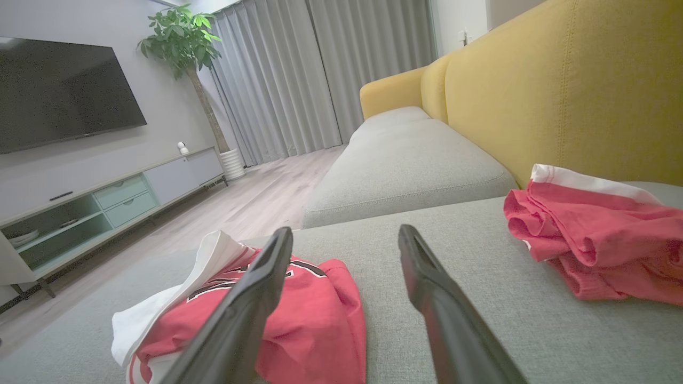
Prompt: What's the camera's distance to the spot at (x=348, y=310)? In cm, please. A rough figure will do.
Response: Roughly 24 cm

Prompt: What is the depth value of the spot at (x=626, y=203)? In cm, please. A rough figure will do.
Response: Roughly 25 cm

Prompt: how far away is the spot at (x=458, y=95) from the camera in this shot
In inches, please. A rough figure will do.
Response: Roughly 46 in

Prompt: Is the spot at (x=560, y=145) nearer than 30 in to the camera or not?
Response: Yes

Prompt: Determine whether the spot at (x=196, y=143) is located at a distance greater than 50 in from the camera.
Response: Yes

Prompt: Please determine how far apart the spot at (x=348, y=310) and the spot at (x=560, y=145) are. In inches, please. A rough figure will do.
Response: Roughly 21 in

